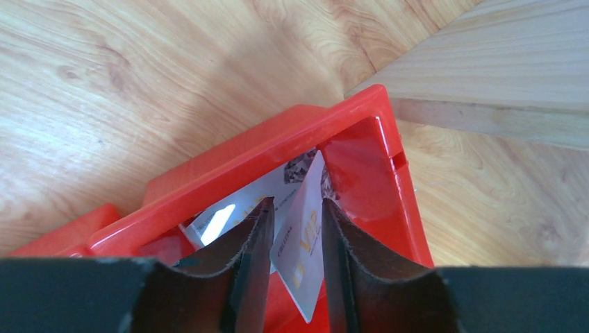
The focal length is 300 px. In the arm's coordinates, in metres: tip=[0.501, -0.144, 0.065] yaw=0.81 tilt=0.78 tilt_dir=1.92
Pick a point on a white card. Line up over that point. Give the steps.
White card: pixel (306, 250)
Going straight down, the gripper lands at: (269, 184)
Gap right in the picture ≈ 0.004 m
Gap up in the picture ≈ -0.023 m
Picture right, in the arm's axes = (cos(yaw), sin(yaw)) = (cos(0.81), sin(0.81)) = (0.689, 0.724)
Picture up, in the arm's axes = (-sin(yaw), cos(yaw)) = (-0.724, 0.689)
Move = gap right · picture right + gap up · picture up = 0.004 · (0.689, 0.724) + (-0.023) · (-0.724, 0.689) = (0.019, -0.013) m
Goal = tip + move = (0.501, -0.144) + (0.019, -0.013) = (0.520, -0.157) m
Length of the move = √(0.019² + (-0.013)²) = 0.023 m
Lined up before moving (within 0.02 m)? 0.023 ≥ 0.02, so no
